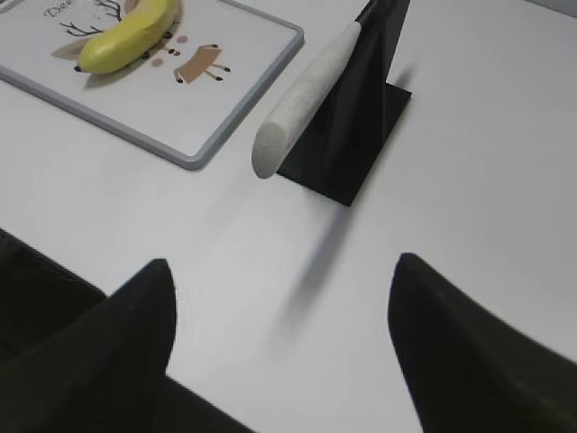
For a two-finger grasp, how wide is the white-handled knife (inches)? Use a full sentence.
For the white-handled knife, the width is 0.8 inches.

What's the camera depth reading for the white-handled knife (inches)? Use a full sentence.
Looking through the camera, the white-handled knife is about 9.8 inches away.

